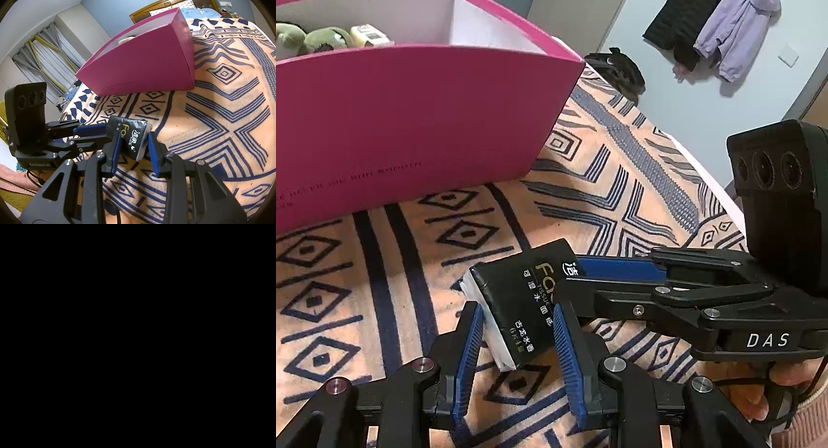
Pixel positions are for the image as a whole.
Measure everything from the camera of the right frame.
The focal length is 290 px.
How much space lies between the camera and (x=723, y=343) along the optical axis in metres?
0.091

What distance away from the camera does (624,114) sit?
0.395 meters

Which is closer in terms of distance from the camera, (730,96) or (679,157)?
(679,157)

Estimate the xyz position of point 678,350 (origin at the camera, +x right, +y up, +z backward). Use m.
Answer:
(0.090, -0.086, -0.182)

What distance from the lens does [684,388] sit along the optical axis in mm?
67

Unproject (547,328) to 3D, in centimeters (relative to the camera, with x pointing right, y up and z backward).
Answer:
(-0.1, -4.2, -11.6)

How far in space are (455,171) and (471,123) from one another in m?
0.036

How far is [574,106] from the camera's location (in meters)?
0.344

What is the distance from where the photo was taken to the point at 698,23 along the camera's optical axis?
973mm

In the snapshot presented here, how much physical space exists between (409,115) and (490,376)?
0.421 feet

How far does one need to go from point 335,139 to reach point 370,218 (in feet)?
0.196

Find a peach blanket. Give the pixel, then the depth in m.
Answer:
(337,319), 0.108 m

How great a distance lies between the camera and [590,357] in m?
0.076

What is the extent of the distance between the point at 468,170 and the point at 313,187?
94 mm

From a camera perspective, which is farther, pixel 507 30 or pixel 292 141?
pixel 507 30

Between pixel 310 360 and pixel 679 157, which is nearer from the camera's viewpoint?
pixel 310 360

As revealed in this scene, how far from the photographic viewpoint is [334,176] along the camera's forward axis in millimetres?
117

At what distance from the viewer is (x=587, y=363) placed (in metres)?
0.072
